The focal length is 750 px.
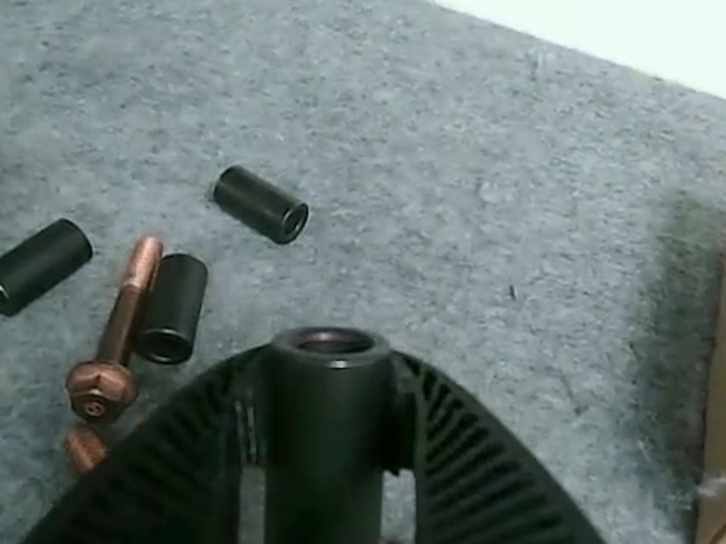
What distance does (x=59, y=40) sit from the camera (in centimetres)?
36.9

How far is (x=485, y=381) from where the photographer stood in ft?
0.829

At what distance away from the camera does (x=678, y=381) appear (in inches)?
10.38

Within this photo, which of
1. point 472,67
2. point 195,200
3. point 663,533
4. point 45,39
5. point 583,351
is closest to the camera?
point 663,533

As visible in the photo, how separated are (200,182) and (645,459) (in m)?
0.195

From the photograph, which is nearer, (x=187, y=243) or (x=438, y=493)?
(x=438, y=493)

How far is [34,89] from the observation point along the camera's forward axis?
33.8 centimetres

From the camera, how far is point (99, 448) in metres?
0.214

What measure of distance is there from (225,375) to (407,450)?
31 millimetres

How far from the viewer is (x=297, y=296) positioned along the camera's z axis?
26.9 centimetres

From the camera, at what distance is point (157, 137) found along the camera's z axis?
32.5cm

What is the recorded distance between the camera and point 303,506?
123mm

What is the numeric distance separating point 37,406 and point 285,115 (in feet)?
0.584

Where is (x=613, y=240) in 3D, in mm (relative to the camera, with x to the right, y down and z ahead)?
(105, -13, 314)

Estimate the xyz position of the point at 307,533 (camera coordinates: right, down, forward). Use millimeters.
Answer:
(-9, 42, 123)

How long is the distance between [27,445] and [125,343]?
0.038 meters

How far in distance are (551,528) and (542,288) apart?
207 mm

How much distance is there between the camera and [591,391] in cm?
25.6

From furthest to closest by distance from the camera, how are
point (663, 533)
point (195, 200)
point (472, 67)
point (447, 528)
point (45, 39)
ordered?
point (472, 67) → point (45, 39) → point (195, 200) → point (663, 533) → point (447, 528)

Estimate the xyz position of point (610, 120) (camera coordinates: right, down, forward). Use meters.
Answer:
(0.127, -0.078, 0.383)

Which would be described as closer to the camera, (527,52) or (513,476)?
(513,476)

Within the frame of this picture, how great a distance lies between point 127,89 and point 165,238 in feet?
0.344

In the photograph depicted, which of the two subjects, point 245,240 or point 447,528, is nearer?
point 447,528
